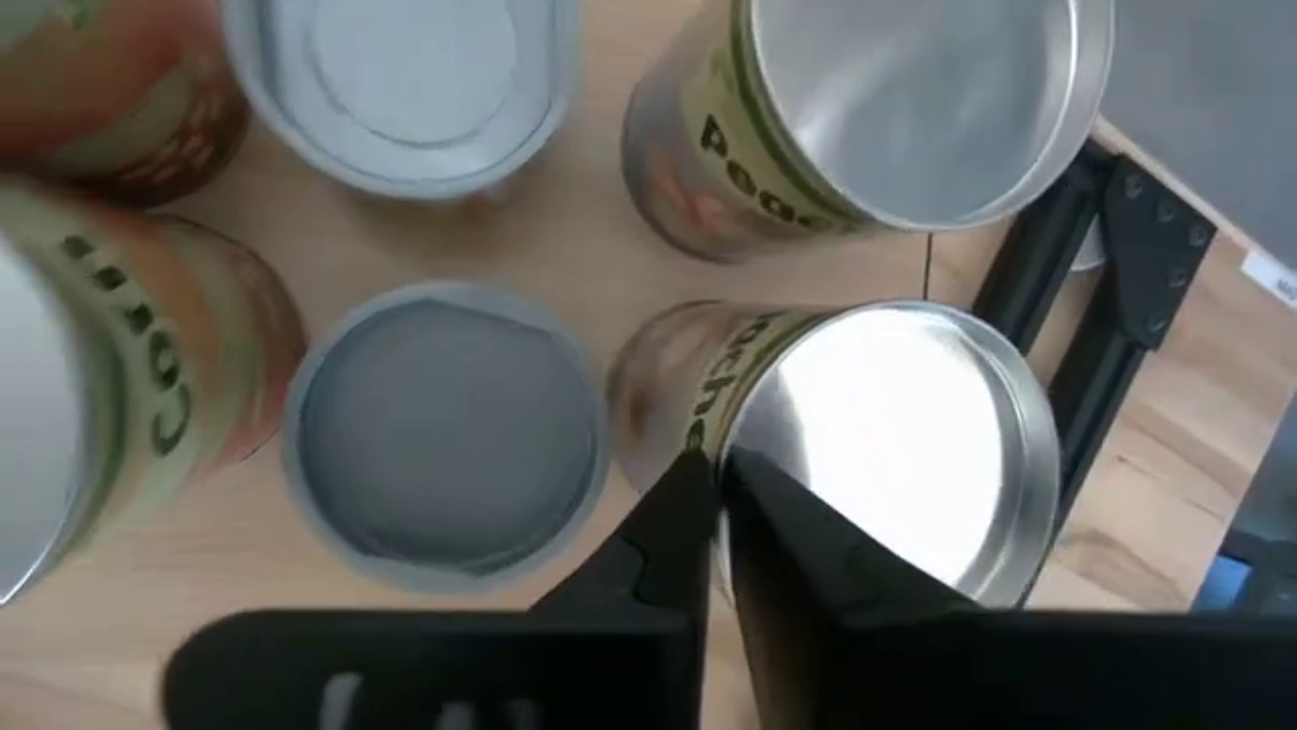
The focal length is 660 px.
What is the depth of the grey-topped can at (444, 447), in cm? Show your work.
True span ≈ 6.5 cm
Edges: (444, 282), (444, 591)
Apparent span = 591 - 282 = 309 px
Depth = focal length × true span / apparent span = 660 × 6.5 / 309 = 13.9 cm
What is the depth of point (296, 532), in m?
0.19
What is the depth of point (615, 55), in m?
0.20
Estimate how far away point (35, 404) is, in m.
0.09
